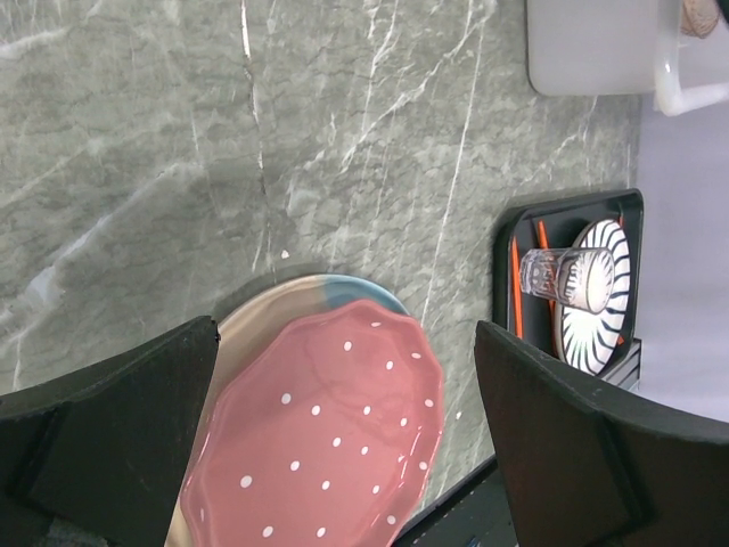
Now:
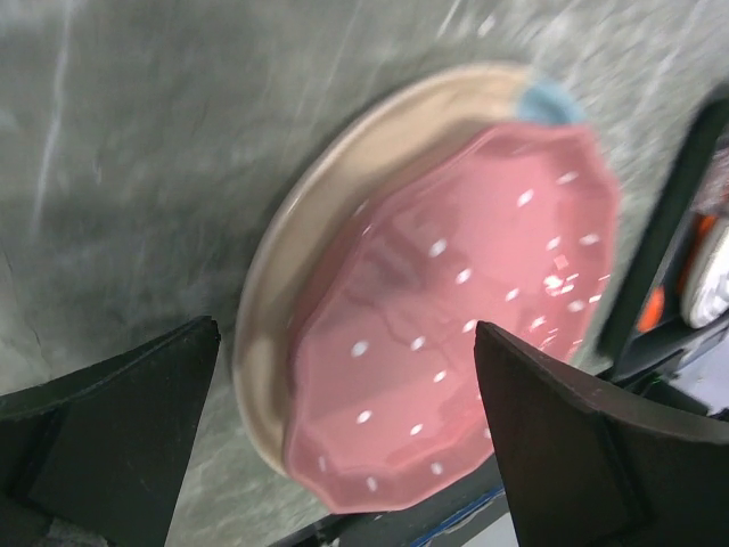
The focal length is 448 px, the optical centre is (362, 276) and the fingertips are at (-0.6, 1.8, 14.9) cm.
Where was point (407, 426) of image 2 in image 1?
[312, 530]
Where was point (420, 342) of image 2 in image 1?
[297, 464]
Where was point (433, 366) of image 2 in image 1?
[317, 477]
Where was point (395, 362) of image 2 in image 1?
[281, 484]
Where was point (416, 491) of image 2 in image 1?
out of view
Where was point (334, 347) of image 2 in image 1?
[225, 484]
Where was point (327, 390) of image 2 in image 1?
[229, 516]
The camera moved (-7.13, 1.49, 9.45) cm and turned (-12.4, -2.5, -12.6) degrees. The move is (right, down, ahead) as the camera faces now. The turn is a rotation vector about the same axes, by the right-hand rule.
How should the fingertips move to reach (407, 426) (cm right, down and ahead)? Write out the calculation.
Match in image 1: (312, 530)
Lens distortion: small
Corrected for the turn = (312, 530) rotated by (12.4, 2.5, 12.6) degrees = (296, 401)
Shift in x = 296 - 407 = -111 px
Pixels from centre = 296 - 362 = -66 px
Depth = (focal length · move right - pixels from centre · move ahead) / shift = (448 · (-7.13) - (-66) · 9.45) / (-111) = (-3194.24 - (-623.7)) / (-111) = -2570.54 / (-111) = 23.2 cm
Right of the camera = (x - centre x) · depth / focal length = (407 - 362) · 23.2 / 448 = 2.3 cm
Down from the camera = (y - centre y) · depth / focal length = (426 - 276) · 23.2 / 448 = 7.8 cm
Offset = (right, down, depth) - fingertips = (2.3, 7.8, 23.2) - (-0.6, 1.8, 14.9) = (2.9, 6.0, 8.3) cm
If I closed now, would that point be between the fingertips? no
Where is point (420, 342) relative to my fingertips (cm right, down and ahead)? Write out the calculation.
Match in image 1: (297, 464)
Lens distortion: small
Corrected for the turn = (297, 464) rotated by (12.4, 2.5, 12.6) degrees = (293, 343)
Shift in x = 293 - 420 = -127 px
Pixels from centre = 293 - 362 = -69 px
Depth = (focal length · move right - pixels from centre · move ahead) / shift = (448 · (-7.13) - (-69) · 9.45) / (-127) = (-3194.24 - (-652.05)) / (-127) = -2542.19 / (-127) = 20.0 cm
Right of the camera = (x - centre x) · depth / focal length = (420 - 362) · 20.0 / 448 = 2.6 cm
Down from the camera = (y - centre y) · depth / focal length = (342 - 276) · 20.0 / 448 = 2.9 cm
Offset = (right, down, depth) - fingertips = (2.6, 2.9, 20.0) - (-0.6, 1.8, 14.9) = (3.2, 1.1, 5.1) cm
If I closed now, would that point be between the fingertips? no
